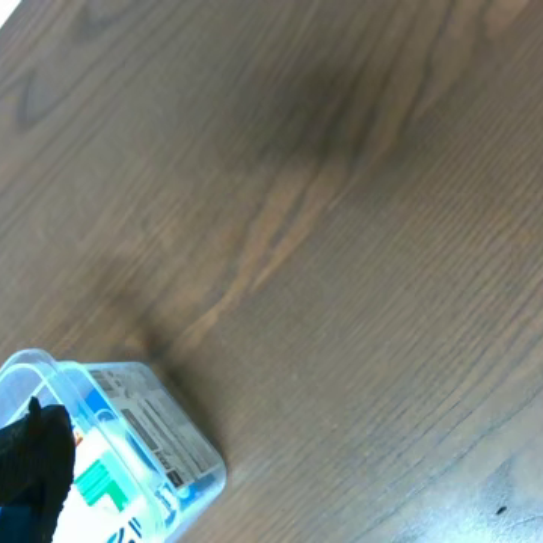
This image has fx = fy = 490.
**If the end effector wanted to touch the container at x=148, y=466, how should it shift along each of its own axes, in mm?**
93 mm to the left, 142 mm down, 130 mm forward

